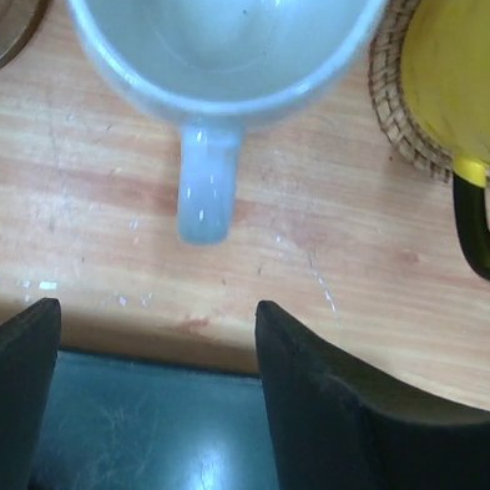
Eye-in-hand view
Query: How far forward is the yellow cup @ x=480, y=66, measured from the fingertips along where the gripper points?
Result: Around 4.2 centimetres
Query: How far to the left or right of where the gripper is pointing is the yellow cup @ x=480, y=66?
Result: Right: 9.0 centimetres
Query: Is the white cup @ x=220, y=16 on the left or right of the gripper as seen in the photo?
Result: Right
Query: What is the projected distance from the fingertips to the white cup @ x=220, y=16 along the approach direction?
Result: Around 11.4 centimetres
